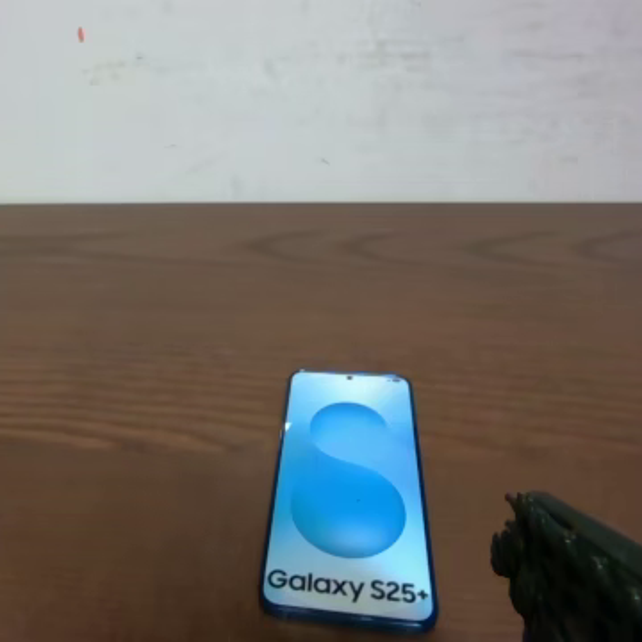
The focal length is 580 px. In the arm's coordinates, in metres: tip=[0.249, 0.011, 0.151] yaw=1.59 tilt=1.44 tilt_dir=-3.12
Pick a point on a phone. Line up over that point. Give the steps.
Phone: at (348, 551)
Spot straight below the gripper: below the picture
Error right in the picture ≈ 0.046 m
Error up in the picture ≈ 0.100 m
Picture right, in the arm's axes = (cos(yaw), sin(yaw)) = (cos(1.59), sin(1.59)) = (-0.019, 1.000)
Picture up, in the arm's axes = (-sin(yaw), cos(yaw)) = (-1.000, -0.019)
Move = error right × picture right + error up × picture up = 0.046 × (-0.019, 1.000) + 0.100 × (-1.000, -0.019) = (-0.101, 0.044) m
Target = tip + move = (0.249, 0.011) + (-0.101, 0.044) = (0.148, 0.055) m
Length of the move = √((-0.101)² + 0.044²) = 0.110 m
Lined up before moving (within 0.02 m)? 0.110 ≥ 0.02, so no
